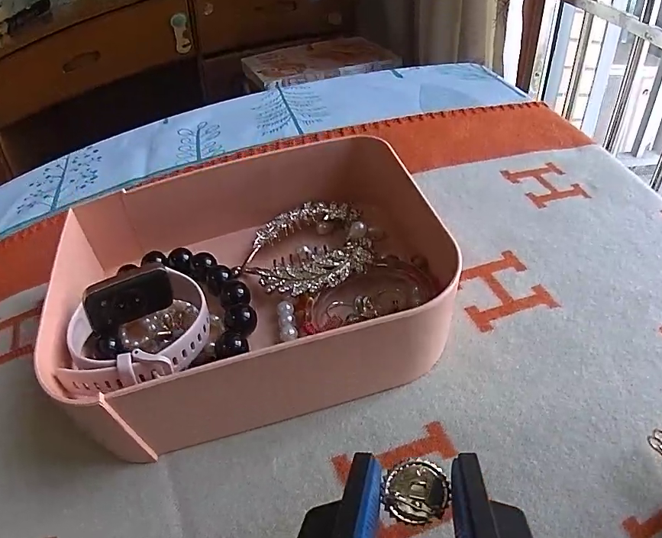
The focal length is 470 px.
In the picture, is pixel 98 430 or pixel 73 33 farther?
pixel 73 33

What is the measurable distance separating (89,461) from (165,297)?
8.2 centimetres

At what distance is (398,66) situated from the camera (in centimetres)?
76.4

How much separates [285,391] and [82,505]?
10.5 centimetres

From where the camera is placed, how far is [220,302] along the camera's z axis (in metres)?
0.221

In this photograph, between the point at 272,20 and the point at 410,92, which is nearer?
the point at 410,92

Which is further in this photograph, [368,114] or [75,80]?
[75,80]

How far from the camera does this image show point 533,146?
324mm

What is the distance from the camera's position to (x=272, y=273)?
22.6cm

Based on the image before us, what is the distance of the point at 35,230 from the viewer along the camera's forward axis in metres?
0.305

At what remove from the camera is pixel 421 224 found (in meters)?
0.209

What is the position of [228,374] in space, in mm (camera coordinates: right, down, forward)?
(-34, 34, 151)

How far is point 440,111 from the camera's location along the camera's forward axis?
367mm

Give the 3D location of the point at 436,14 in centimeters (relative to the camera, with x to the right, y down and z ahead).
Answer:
(13.9, -39.2, 62.9)

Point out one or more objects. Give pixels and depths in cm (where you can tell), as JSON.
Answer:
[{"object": "pink-strapped watch", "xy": [127, 297], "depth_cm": 20.1}, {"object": "pink jewelry box", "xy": [276, 386], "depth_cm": 16.3}, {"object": "round gold brooch", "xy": [417, 491]}, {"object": "wooden dresser", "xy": [123, 58], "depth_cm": 86.5}]

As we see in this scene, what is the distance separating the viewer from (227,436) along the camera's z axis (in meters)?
0.179

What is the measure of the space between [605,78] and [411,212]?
78.3cm

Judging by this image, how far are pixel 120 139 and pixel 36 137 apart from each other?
0.773 m
